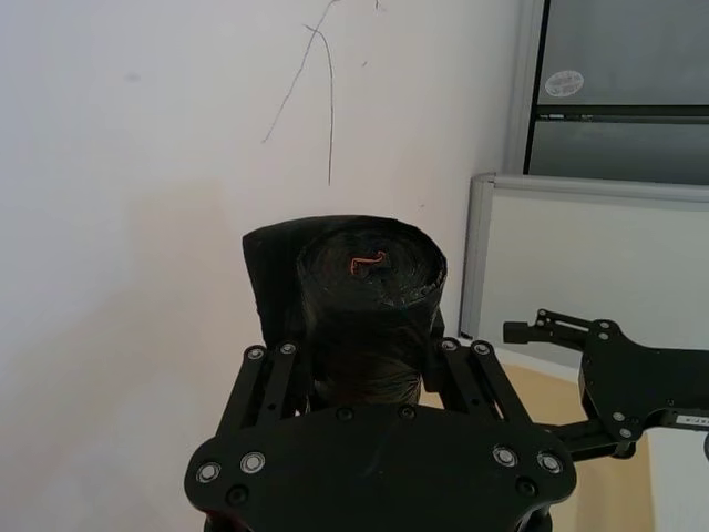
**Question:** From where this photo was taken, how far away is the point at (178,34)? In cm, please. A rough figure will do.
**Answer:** The depth is 22cm.

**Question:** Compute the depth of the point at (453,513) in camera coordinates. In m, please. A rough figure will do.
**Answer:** That's 0.09m.

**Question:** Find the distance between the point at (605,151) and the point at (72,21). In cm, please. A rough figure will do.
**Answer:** Roughly 87cm in a straight line.

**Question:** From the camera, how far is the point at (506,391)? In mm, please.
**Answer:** That's 141mm.

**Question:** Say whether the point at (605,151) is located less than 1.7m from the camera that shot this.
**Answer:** Yes

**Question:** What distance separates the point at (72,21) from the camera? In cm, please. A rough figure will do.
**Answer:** 17cm, roughly.

